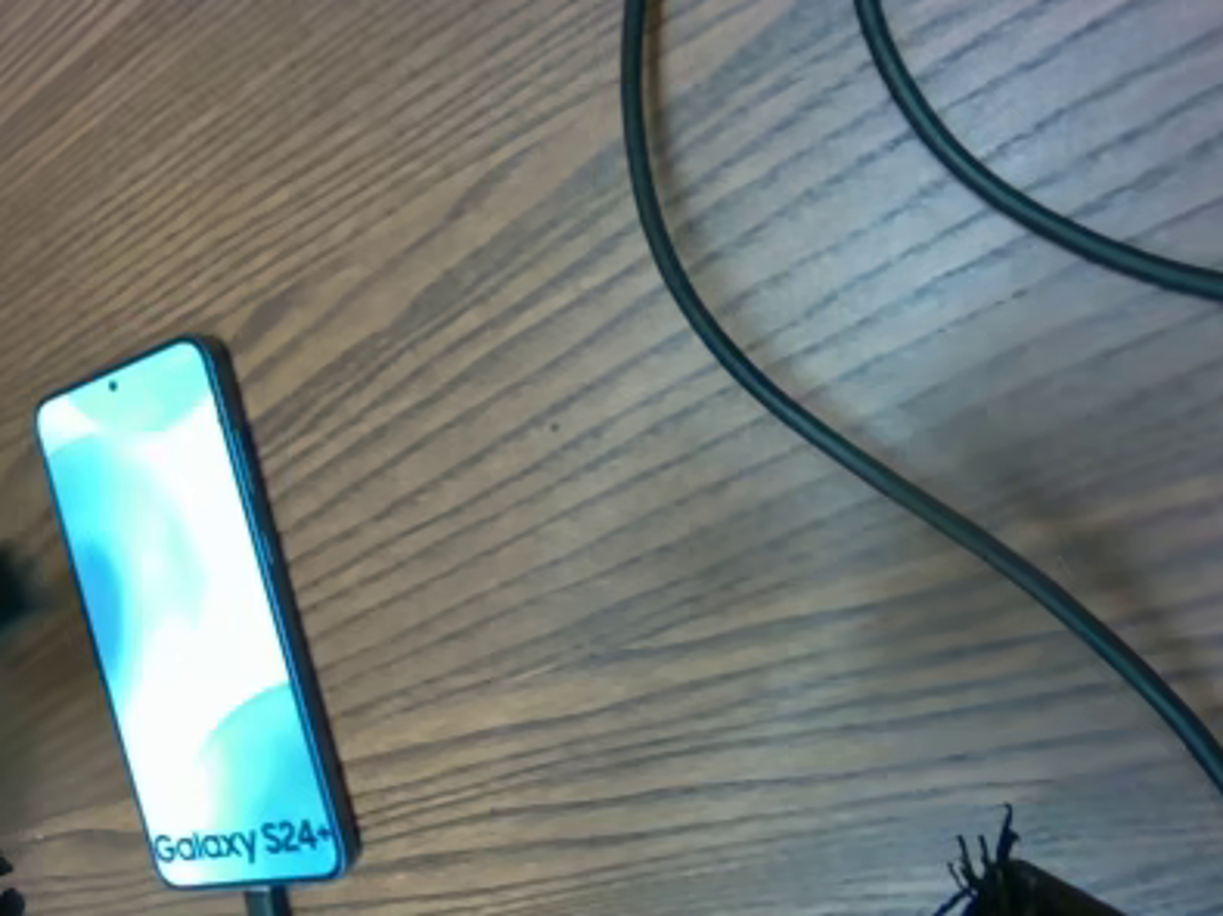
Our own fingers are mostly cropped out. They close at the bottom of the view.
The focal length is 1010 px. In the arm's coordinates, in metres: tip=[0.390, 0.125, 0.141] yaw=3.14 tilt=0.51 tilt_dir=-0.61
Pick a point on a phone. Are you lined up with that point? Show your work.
Phone: at (156, 476)
Where the gripper would land: (760, 607)
Error right in the image ~ -0.172 m
Error up in the image ~ 0.024 m
Image right, in the arm's axes = (cos(yaw), sin(yaw)) = (cos(3.14), sin(3.14)) = (-1.000, 0.002)
Image up, in the arm's axes = (-sin(yaw), cos(yaw)) = (-0.002, -1.000)
Move = error right * image right + error up * image up = -0.172 * (-1.000, 0.002) + 0.024 * (-0.002, -1.000) = (0.172, -0.024) m
Target = tip + move = (0.390, 0.125) + (0.172, -0.024) = (0.562, 0.101) m
Length of the move = sqrt(0.172**2 + (-0.024)**2) = 0.174 m
Lined up (within 0.02 m)? 0.174 >= 0.02, so no
